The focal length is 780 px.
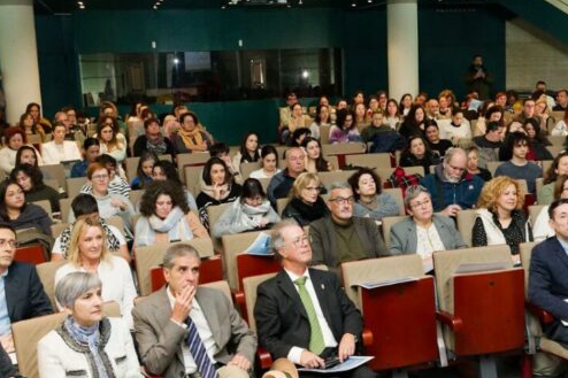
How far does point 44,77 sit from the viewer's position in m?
16.7

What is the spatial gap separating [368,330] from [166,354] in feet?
3.51

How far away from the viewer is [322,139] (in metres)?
11.2

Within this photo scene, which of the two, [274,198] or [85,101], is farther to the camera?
[85,101]

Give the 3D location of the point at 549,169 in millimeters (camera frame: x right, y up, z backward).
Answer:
(2351, 173, -6736)

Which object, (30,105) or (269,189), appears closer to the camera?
(269,189)

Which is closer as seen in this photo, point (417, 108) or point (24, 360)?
point (24, 360)

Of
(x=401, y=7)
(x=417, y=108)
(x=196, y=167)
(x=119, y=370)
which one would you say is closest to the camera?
(x=119, y=370)

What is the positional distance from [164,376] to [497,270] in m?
1.88

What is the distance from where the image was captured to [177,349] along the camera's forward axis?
12.6 ft

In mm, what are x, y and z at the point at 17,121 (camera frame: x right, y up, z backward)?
(-4314, 1114, -13208)

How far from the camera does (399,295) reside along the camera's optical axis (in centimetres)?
420

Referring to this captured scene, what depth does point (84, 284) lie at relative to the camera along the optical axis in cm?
333

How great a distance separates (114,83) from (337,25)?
4.94 meters

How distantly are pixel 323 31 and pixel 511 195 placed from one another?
12379 mm

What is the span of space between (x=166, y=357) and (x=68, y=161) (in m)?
6.00

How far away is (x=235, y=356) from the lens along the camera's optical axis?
150 inches

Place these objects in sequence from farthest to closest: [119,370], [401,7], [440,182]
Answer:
[401,7] → [440,182] → [119,370]

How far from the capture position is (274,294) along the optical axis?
161 inches

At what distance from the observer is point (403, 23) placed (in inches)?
572

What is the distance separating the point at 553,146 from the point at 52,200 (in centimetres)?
570

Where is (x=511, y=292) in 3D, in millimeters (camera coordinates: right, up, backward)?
(1285, -586, -4327)

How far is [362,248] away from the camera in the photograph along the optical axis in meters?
5.05
